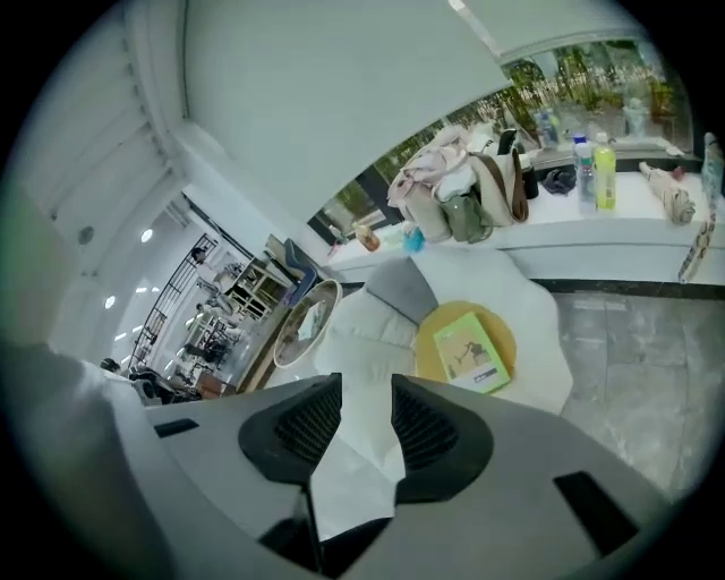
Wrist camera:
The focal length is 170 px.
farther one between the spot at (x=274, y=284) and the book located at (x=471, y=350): The spot at (x=274, y=284)
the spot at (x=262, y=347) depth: 211.4 centimetres
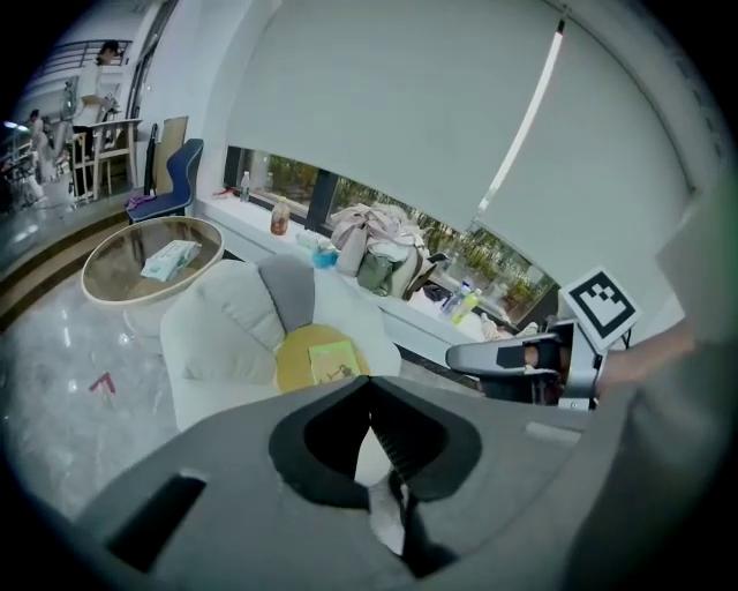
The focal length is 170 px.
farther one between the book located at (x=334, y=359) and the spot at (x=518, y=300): The spot at (x=518, y=300)
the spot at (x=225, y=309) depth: 44.0 centimetres
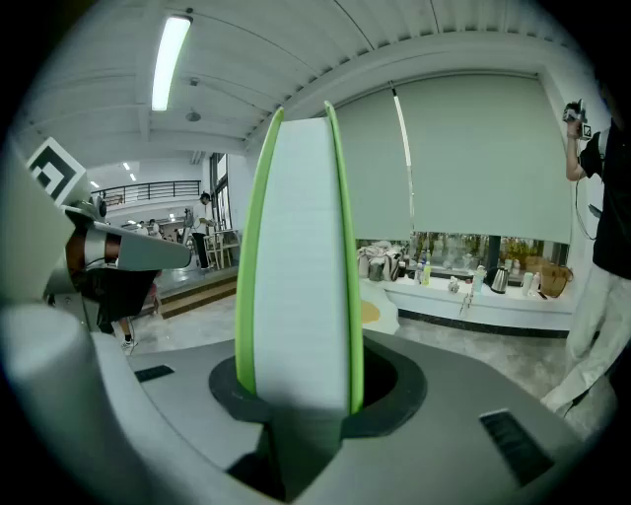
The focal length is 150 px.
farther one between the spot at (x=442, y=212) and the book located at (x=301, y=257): The spot at (x=442, y=212)
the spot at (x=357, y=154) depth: 150.6 centimetres
